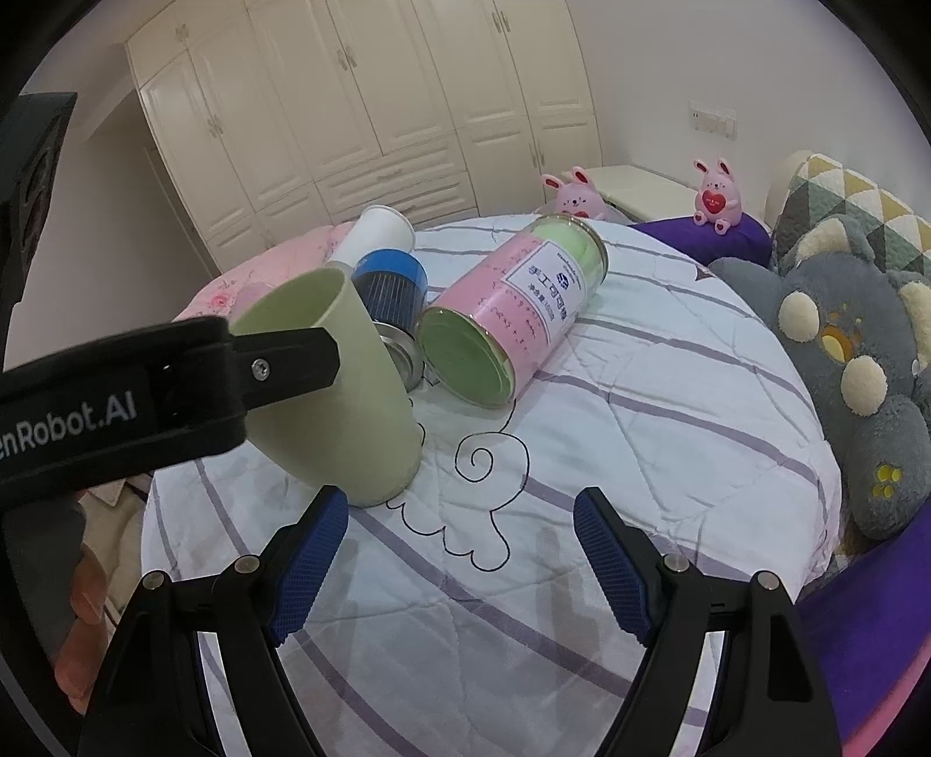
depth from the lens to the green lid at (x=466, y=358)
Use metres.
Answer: Estimated at 0.180 metres.
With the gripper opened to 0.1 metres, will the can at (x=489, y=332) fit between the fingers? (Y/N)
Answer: Y.
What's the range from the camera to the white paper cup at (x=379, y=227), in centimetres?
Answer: Roughly 32.9 centimetres.
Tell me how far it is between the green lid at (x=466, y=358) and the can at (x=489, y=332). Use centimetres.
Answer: I get 2.6 centimetres.
